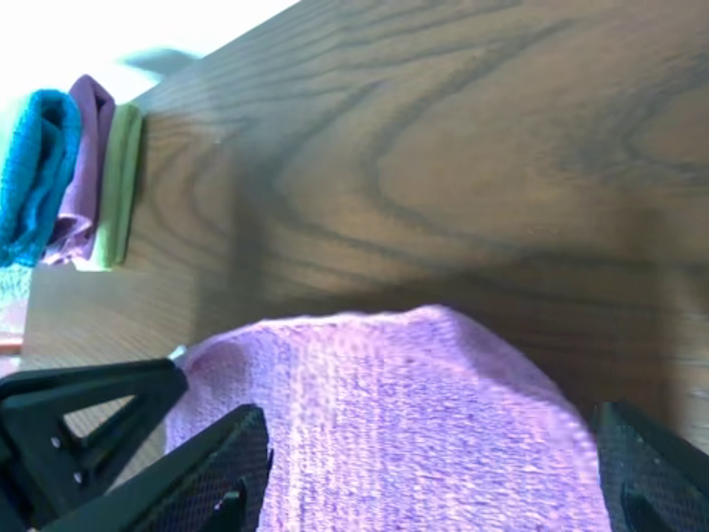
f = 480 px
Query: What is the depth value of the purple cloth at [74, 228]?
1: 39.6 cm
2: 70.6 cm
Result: 1
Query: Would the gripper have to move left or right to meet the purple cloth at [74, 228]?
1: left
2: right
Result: 1
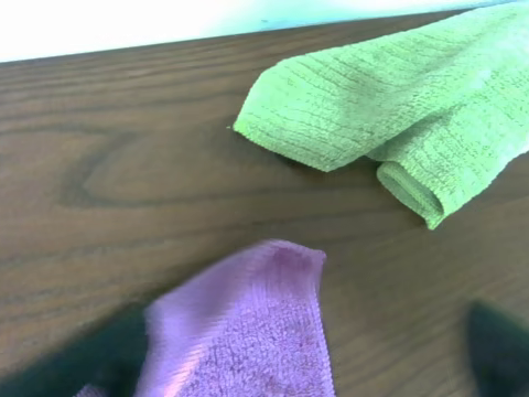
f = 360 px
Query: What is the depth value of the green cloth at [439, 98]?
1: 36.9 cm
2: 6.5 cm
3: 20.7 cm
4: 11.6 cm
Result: 3
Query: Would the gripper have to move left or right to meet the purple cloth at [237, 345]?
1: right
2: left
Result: 2
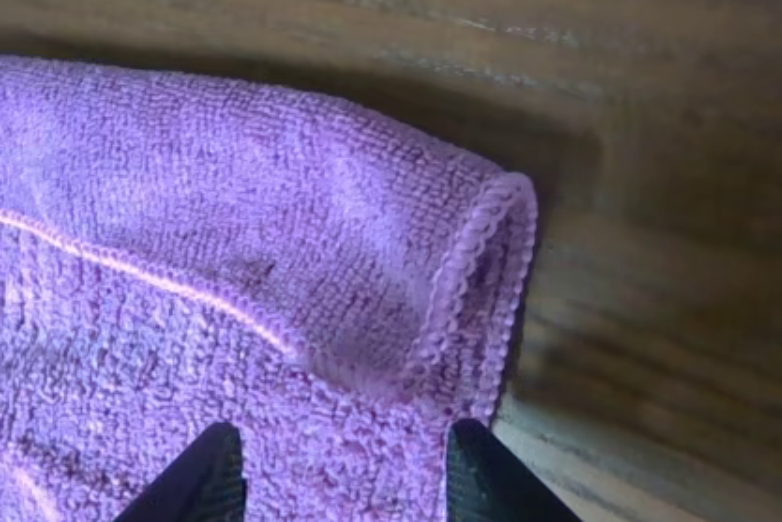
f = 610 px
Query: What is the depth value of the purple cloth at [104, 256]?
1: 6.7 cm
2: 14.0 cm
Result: 2
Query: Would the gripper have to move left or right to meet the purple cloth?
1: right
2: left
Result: 2
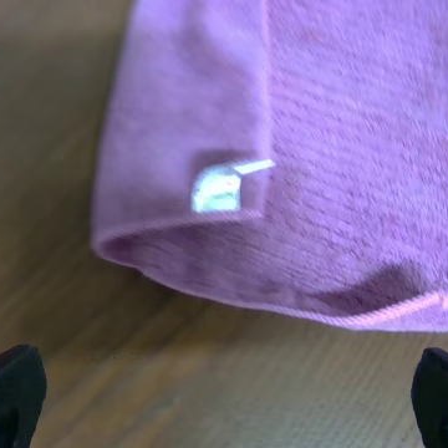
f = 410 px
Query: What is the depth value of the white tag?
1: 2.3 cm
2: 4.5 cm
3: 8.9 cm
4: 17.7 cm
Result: 4
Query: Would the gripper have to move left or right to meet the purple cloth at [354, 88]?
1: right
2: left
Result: 1
